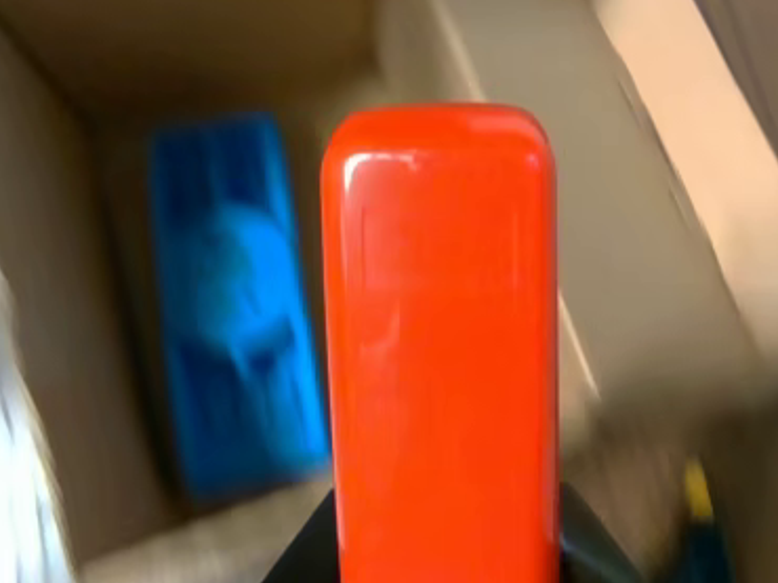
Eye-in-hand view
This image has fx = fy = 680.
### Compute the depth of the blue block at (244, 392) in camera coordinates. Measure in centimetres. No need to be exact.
It's roughly 25 cm from the lens.

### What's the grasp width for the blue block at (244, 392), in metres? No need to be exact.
About 0.05 m.

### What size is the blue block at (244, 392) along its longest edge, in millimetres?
Estimated 145 mm.

